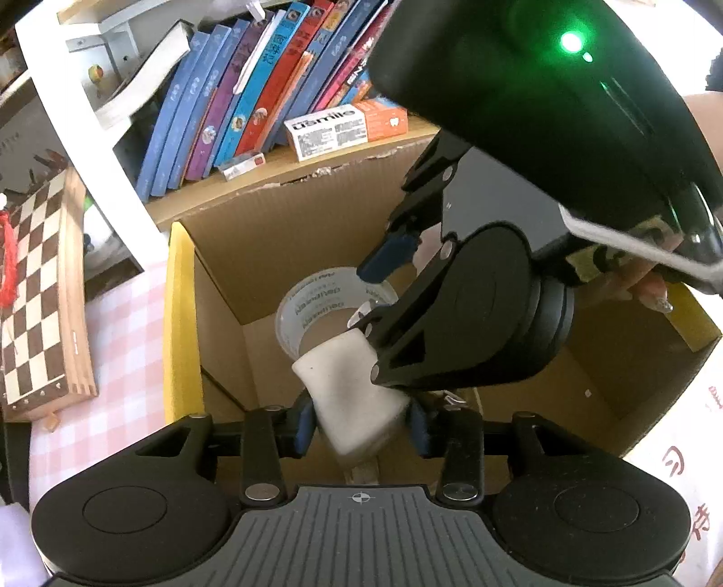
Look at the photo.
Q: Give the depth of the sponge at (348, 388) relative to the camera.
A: 5.3 in or so.
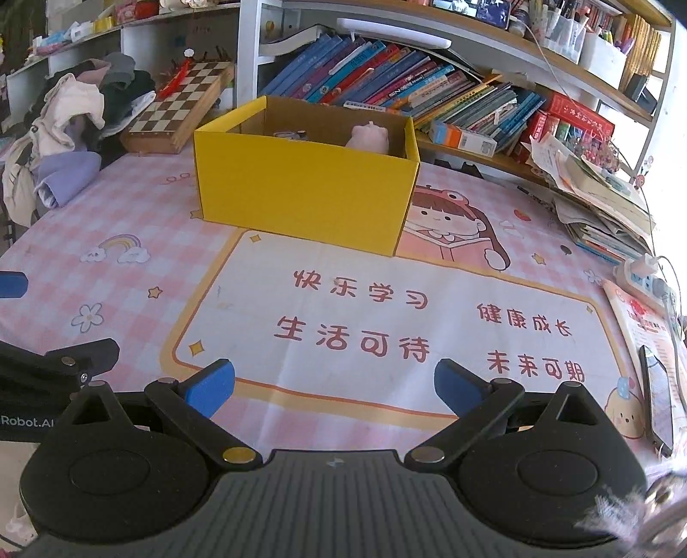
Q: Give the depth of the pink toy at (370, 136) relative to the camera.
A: 16.3 in or so.
